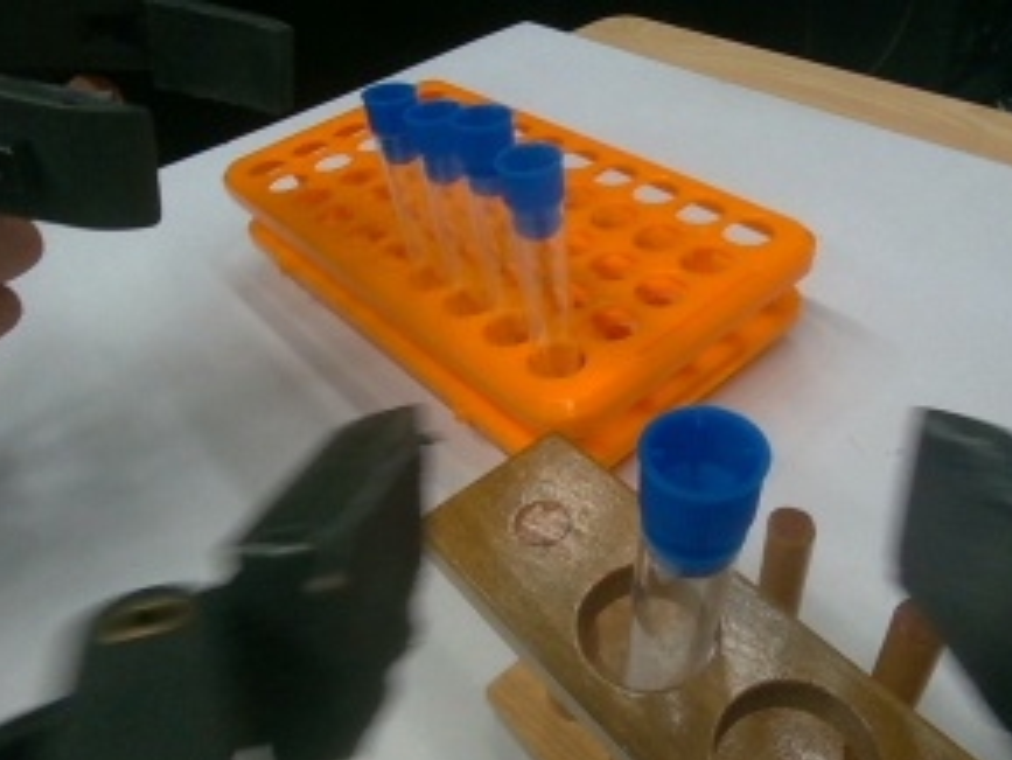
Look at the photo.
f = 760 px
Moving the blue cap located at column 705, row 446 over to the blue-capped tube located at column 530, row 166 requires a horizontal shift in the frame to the left.
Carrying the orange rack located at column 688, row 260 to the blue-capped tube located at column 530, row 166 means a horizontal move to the left in the frame.
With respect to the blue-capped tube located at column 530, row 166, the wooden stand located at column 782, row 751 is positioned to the right in the frame.
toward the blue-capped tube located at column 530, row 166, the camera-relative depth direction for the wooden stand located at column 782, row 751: farther
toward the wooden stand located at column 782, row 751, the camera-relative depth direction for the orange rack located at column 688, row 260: closer
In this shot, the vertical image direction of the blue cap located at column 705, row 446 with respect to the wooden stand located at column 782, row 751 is up.
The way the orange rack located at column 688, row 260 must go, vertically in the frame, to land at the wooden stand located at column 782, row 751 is down.
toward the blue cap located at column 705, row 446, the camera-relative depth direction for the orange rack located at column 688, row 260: closer
